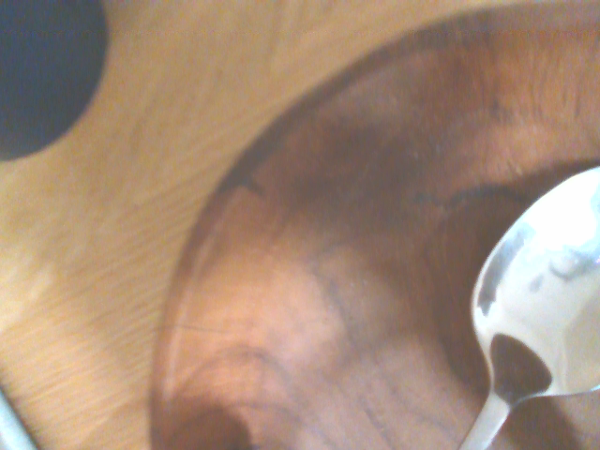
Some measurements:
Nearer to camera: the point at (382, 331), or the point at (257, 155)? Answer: The point at (257, 155)
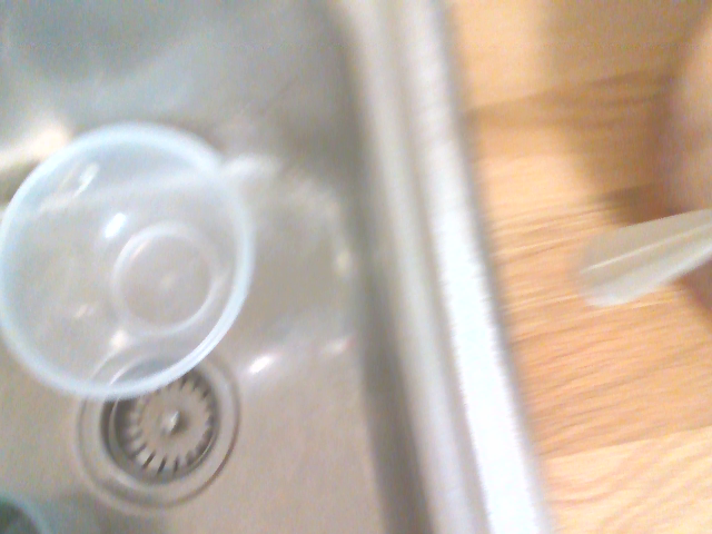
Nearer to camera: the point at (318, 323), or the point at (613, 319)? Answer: The point at (613, 319)
